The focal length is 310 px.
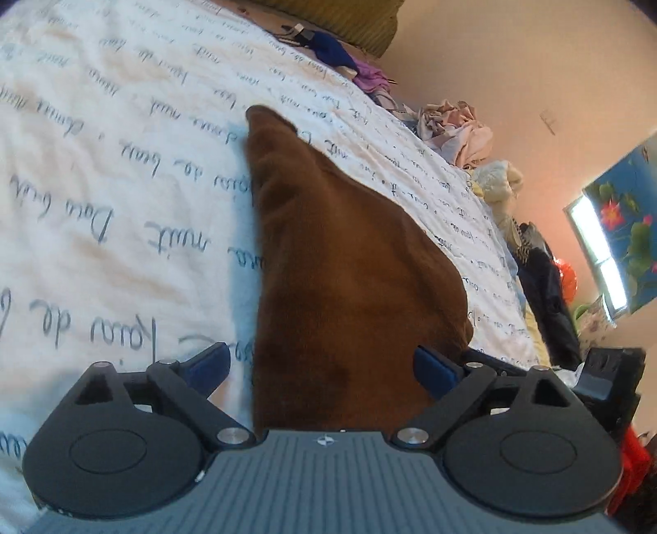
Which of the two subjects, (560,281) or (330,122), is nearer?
(330,122)

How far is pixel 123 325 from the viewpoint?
130 millimetres

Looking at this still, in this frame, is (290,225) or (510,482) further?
(290,225)

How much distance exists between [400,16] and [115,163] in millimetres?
2437

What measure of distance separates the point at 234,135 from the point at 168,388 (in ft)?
0.82

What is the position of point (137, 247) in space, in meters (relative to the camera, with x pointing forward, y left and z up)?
(0.153, 0.106, 0.017)

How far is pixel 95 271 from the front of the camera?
0.424 feet

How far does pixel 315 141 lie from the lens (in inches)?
13.90

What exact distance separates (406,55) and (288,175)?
2262 millimetres

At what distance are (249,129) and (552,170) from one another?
2.28 metres

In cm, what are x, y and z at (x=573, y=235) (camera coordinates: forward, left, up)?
(173.6, -189.4, 30.8)

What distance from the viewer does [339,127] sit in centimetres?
41.4

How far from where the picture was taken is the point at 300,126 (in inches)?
13.76

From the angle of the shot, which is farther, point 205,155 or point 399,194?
point 399,194

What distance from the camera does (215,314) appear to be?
171mm

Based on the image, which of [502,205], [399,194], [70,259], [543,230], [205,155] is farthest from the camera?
[543,230]

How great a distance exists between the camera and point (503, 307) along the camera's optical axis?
0.51 m

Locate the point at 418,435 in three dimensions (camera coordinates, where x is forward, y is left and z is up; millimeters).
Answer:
(61, -22, -36)

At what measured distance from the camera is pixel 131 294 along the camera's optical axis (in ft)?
0.46

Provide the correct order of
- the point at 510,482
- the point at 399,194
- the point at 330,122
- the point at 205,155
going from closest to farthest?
the point at 510,482
the point at 205,155
the point at 330,122
the point at 399,194

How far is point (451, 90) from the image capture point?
174.5 centimetres

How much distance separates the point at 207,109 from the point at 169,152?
0.08 meters
